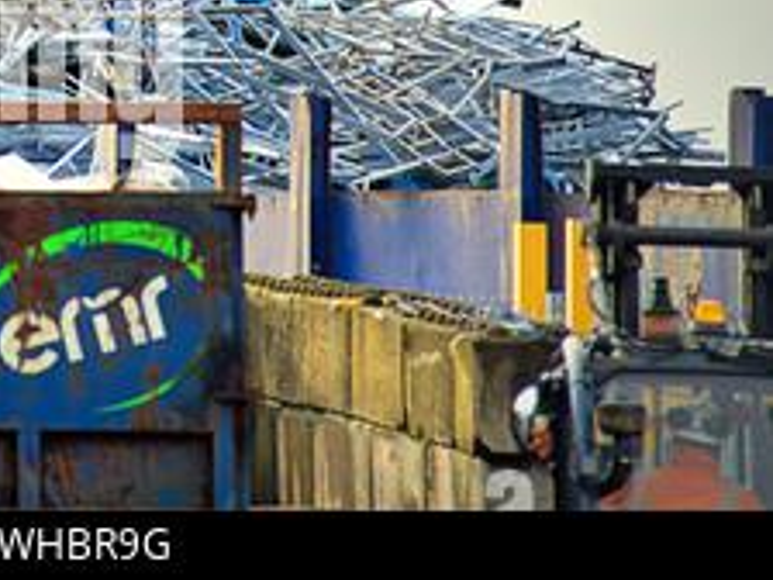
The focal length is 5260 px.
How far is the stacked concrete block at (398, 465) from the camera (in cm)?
2064.1
